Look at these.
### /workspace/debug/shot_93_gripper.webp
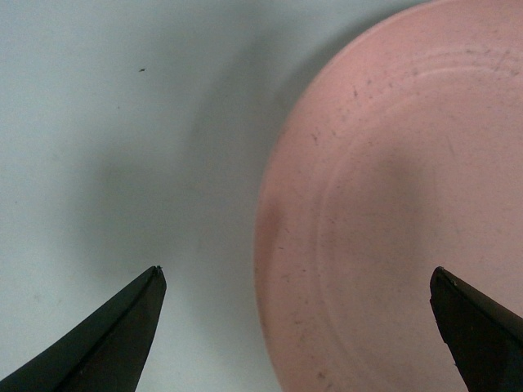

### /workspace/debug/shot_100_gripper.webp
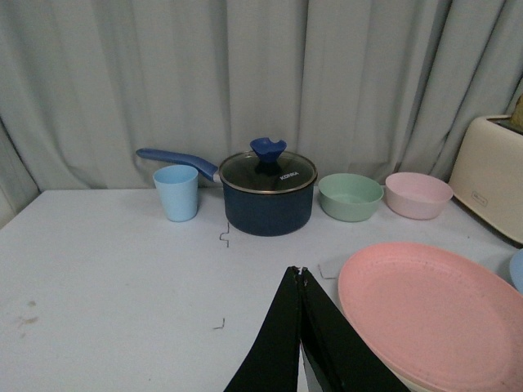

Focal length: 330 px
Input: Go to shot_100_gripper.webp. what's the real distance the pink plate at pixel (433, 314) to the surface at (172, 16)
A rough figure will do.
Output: 56 cm.
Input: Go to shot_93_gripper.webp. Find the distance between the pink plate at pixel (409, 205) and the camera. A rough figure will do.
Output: 16 cm.
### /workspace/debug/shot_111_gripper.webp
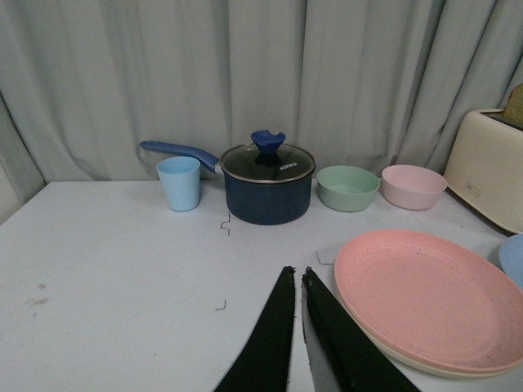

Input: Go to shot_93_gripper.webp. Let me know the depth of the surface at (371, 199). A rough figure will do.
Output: 15 cm.
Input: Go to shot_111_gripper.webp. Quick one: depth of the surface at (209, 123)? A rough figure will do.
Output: 63 cm.
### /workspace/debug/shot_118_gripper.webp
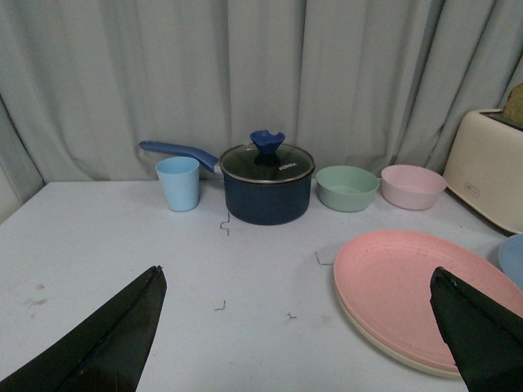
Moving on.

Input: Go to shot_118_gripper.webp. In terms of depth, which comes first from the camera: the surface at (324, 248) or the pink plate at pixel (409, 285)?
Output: The pink plate at pixel (409, 285).
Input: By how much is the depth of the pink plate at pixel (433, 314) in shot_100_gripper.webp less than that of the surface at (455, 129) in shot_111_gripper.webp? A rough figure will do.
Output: 25 cm.
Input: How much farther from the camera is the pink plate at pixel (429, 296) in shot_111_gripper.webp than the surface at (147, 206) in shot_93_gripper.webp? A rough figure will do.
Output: 27 cm.
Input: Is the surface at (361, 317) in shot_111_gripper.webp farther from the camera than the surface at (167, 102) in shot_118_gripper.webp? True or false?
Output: False.
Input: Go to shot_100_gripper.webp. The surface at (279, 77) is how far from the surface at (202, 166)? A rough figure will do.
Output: 21 cm.
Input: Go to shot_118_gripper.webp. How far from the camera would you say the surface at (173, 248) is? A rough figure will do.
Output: 52 cm.
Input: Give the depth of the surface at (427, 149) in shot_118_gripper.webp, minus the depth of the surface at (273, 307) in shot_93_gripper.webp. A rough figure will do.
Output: 55 cm.
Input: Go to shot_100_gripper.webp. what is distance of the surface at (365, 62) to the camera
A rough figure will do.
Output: 55 cm.
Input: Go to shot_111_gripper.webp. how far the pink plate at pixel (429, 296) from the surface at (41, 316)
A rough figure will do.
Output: 50 cm.
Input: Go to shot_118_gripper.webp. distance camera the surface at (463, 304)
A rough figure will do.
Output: 9 cm.
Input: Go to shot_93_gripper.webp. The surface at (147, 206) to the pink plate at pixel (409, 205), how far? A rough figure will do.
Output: 12 cm.
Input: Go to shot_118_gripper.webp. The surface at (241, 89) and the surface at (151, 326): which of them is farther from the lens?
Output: The surface at (241, 89).
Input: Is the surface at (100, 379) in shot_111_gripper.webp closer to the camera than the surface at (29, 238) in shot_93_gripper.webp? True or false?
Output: False.
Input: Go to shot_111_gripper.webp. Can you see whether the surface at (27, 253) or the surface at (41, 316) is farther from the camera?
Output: The surface at (27, 253).
